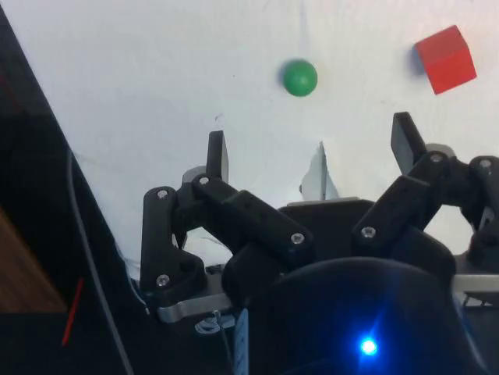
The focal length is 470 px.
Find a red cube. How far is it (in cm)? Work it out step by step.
Location: (444, 51)
Edge pixels: (436, 33), (457, 85)
Size in the image = sqrt((457 - 436)^2 + (85 - 33)^2) = 56 px
Real size: about 6.6 cm
Depth = focal length * real size / size in the image = 470 * 6.6 / 56 = 55.4 cm
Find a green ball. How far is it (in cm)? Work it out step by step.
Location: (300, 74)
Edge pixels: (300, 60), (300, 96)
Size in the image = 96 - 60 = 36 px
Real size: about 4.3 cm
Depth = focal length * real size / size in the image = 470 * 4.3 / 36 = 56.1 cm
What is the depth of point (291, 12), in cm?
55.0
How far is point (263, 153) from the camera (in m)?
0.717
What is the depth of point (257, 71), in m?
0.610
